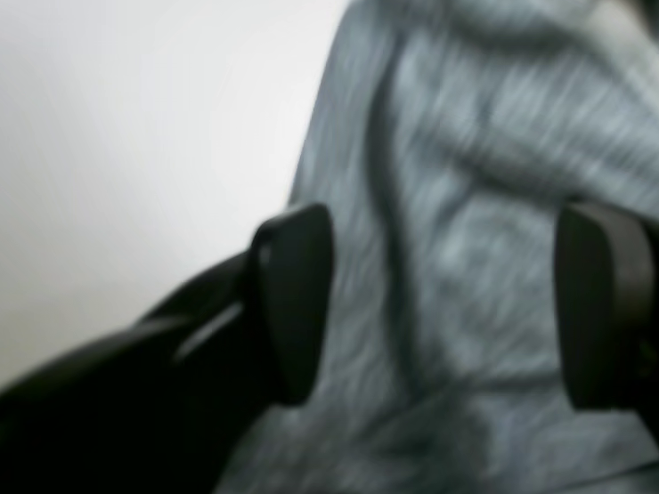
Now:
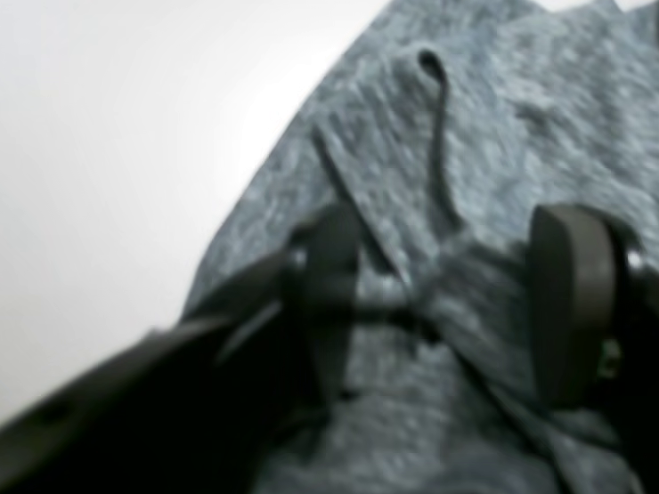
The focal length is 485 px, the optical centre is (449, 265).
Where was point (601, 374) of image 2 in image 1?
on the gripper
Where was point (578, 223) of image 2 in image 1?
on the gripper
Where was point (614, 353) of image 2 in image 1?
on the gripper
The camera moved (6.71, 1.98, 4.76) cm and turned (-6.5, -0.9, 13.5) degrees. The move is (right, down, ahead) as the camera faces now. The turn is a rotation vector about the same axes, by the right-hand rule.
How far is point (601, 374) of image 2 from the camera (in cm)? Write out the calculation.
Same point in image 1: it moves with the camera, so can't triangulate
Estimated depth ≈ 9.1 cm
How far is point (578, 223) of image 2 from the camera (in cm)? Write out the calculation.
Same point in image 1: it moves with the camera, so can't triangulate
Estimated depth ≈ 9.4 cm
